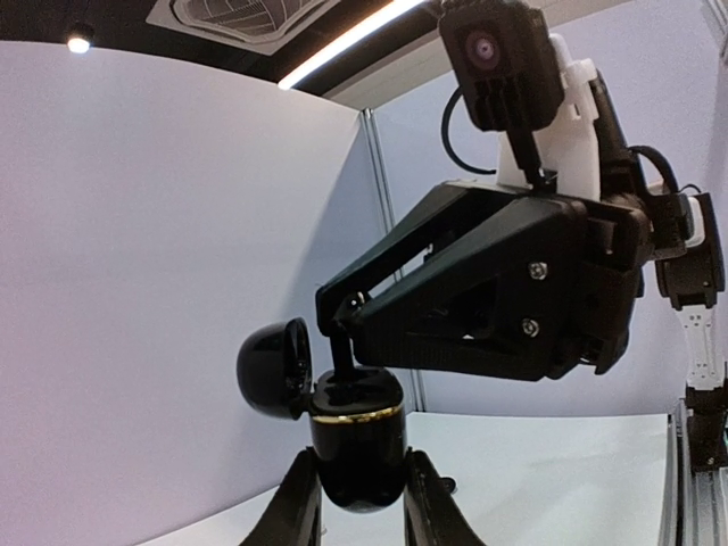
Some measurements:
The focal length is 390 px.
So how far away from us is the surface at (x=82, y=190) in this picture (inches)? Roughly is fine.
Its depth is about 21 in.
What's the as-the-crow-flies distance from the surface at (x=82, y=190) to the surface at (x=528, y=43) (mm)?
approx 693 mm
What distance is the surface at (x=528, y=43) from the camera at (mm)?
Close to 103 mm.
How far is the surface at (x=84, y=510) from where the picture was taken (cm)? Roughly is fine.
Looks like 44 cm.
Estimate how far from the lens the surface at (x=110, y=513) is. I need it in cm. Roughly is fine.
I'd say 47 cm.
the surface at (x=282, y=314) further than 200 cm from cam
No
